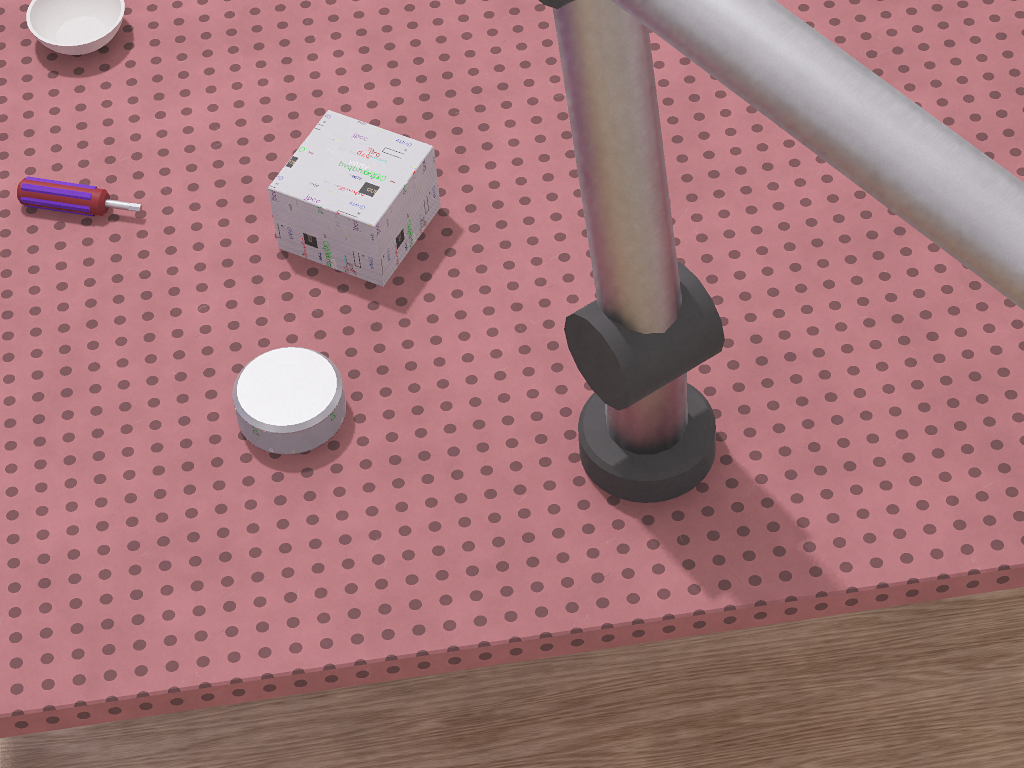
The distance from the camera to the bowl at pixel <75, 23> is 2.39 metres.
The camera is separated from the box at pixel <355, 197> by 2.15 metres.
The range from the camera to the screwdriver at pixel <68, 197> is 2.24 metres.
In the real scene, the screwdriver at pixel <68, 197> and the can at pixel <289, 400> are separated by 0.31 metres, point to point.
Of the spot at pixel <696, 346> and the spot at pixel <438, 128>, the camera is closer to the spot at pixel <696, 346>.
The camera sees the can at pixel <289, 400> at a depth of 2.07 metres.
